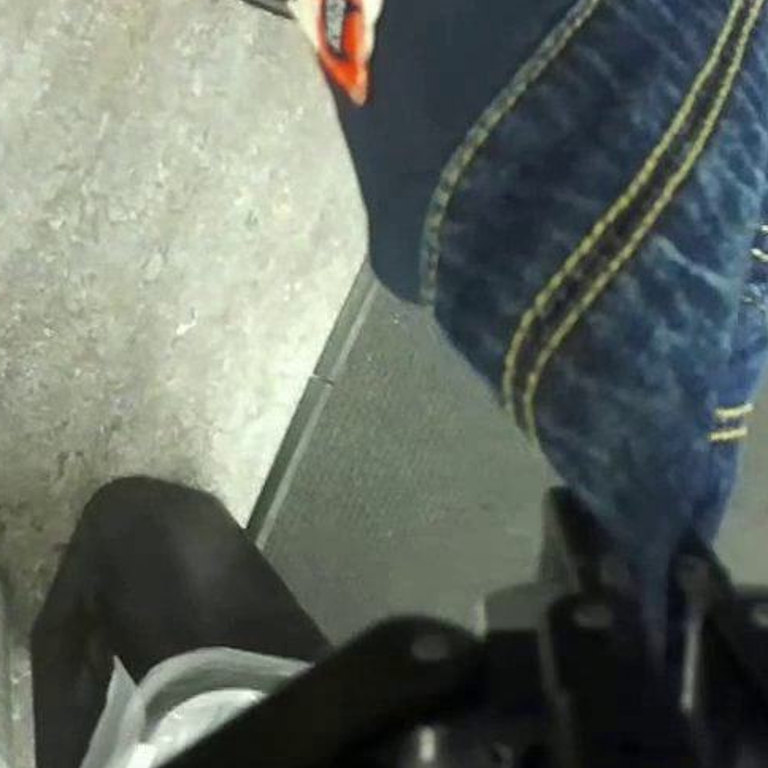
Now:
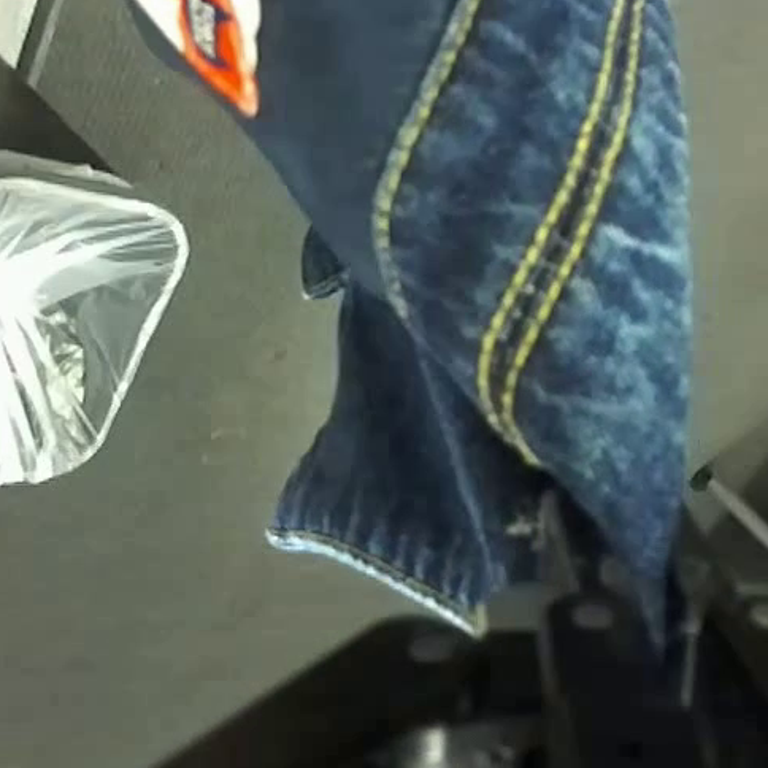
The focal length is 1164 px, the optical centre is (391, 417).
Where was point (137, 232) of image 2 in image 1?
hidden
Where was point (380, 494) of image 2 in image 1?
moved
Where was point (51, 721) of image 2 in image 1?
out of view
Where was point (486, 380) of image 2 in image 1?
moved
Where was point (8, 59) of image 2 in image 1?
[239, 518]
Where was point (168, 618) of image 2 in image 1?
out of view
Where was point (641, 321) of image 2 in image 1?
moved
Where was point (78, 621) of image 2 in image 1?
out of view
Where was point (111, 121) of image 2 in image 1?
[340, 573]
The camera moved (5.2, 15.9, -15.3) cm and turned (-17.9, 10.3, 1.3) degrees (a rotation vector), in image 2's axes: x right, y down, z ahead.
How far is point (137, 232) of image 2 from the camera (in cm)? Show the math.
In image 1: hidden, so can't triangulate
Depth by eye ≈ 128.9 cm
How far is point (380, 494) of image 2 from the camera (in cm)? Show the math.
In image 1: it moved, so can't triangulate
Depth by eye ≈ 16.9 cm
